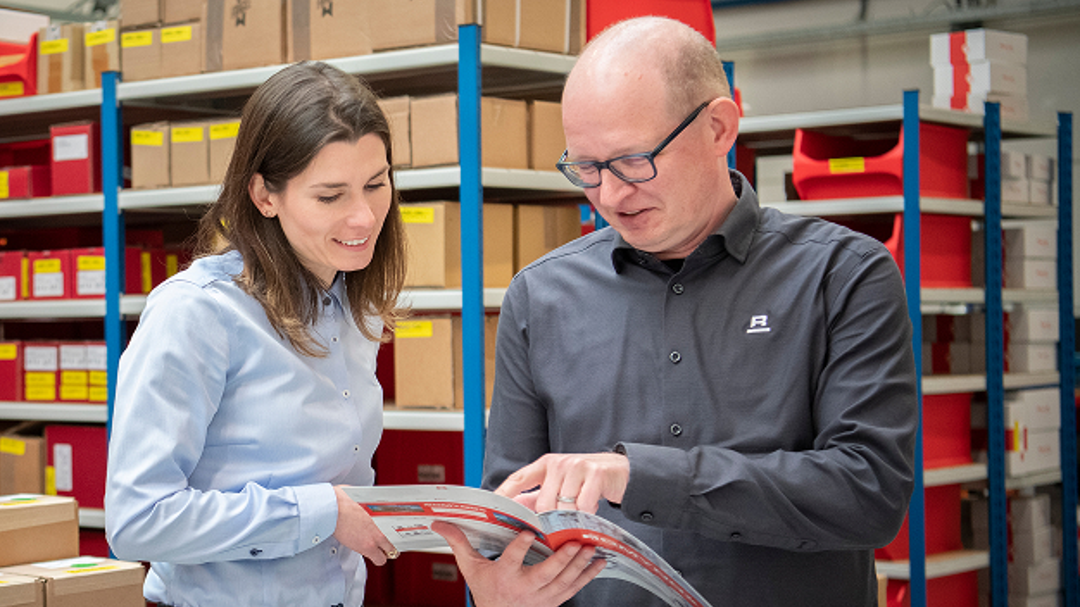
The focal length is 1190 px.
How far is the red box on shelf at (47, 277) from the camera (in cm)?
471.1
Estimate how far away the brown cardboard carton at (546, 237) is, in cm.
380.1
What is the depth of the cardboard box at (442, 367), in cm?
366.0
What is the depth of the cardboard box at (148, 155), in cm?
432.4
